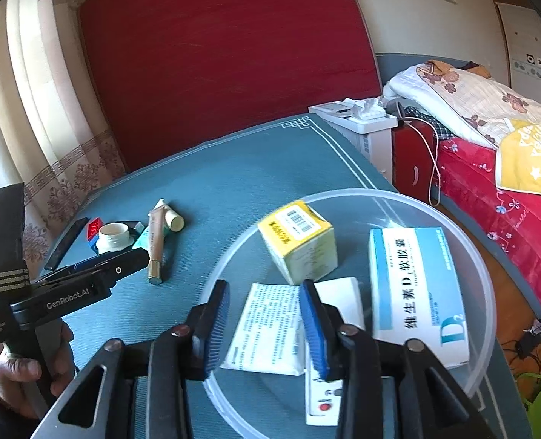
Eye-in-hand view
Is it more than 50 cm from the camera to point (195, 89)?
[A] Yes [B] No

A

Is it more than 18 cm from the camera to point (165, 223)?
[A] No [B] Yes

B

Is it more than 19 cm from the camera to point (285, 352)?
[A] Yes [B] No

B

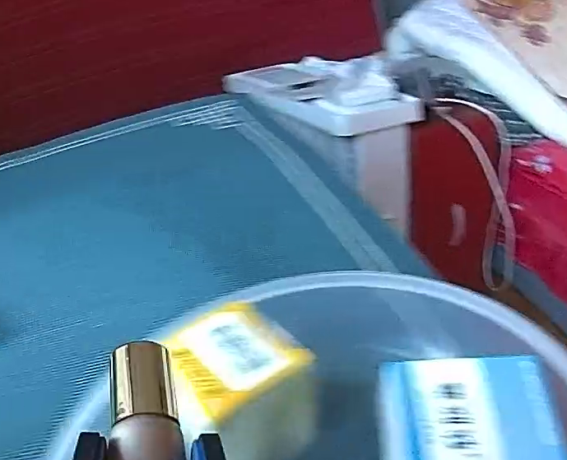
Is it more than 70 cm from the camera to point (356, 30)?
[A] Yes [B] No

A

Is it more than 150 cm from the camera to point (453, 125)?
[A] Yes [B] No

B

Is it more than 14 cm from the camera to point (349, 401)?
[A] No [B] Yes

B

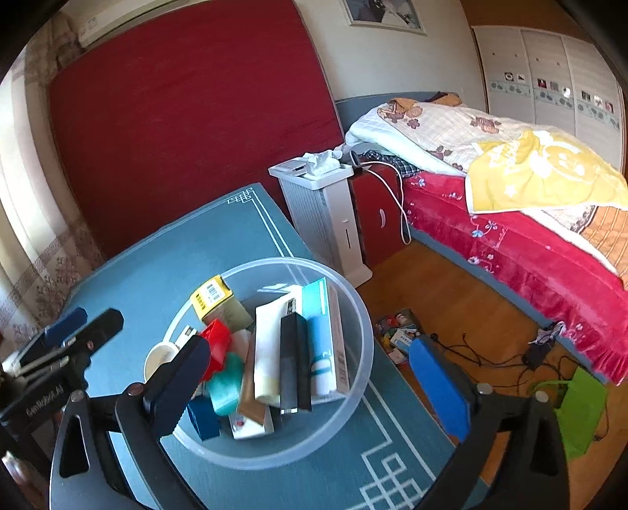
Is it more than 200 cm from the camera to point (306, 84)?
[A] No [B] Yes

A

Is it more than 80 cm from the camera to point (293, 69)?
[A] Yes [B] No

A

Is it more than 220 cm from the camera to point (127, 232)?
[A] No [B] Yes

A

